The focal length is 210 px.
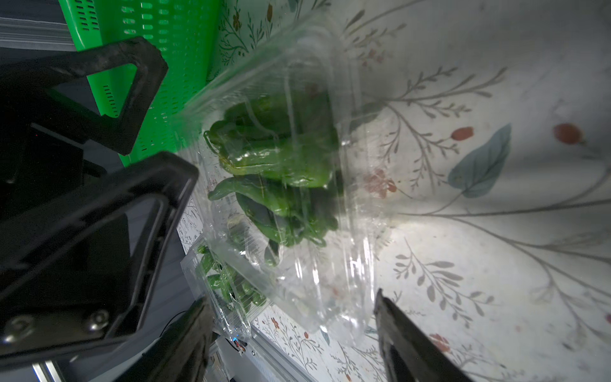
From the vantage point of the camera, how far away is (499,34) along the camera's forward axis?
84 mm

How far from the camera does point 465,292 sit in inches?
4.76

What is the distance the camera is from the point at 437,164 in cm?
11.3

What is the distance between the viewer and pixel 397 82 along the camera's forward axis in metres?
0.115

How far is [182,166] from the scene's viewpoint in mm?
77

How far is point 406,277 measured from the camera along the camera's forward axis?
0.476ft

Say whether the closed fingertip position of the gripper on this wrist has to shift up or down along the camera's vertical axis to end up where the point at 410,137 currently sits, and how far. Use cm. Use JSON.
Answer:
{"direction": "up", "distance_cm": 7.6}

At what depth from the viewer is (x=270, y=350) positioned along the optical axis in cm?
38.9

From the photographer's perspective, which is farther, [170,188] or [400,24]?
[400,24]

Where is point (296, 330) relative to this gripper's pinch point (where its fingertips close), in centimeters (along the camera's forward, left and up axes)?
(19.4, 0.0, -13.0)

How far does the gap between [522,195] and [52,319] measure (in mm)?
187

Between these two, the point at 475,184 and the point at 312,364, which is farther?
the point at 312,364

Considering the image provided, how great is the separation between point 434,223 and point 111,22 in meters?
0.255

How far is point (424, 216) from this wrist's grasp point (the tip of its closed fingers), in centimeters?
8.7

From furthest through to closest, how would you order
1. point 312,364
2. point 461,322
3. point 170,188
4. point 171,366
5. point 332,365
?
point 312,364
point 332,365
point 461,322
point 170,188
point 171,366

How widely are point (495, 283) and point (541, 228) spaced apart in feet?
0.113

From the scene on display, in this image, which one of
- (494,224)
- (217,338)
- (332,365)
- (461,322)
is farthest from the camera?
(217,338)

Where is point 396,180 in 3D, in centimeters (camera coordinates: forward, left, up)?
(13.1, -6.1, 0.4)

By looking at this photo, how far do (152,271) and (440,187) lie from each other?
14.4cm

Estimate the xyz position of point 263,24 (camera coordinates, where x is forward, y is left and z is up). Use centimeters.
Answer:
(17.3, 2.6, 12.2)

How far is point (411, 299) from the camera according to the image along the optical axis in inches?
5.78

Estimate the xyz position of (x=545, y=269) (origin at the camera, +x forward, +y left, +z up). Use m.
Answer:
(0.094, -0.110, -0.034)

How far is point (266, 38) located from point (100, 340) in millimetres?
198

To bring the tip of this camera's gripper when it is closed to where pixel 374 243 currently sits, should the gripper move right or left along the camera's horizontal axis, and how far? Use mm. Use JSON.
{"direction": "right", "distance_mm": 57}

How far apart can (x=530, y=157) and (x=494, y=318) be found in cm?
8.1

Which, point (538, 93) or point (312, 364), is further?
point (312, 364)

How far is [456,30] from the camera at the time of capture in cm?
9.3
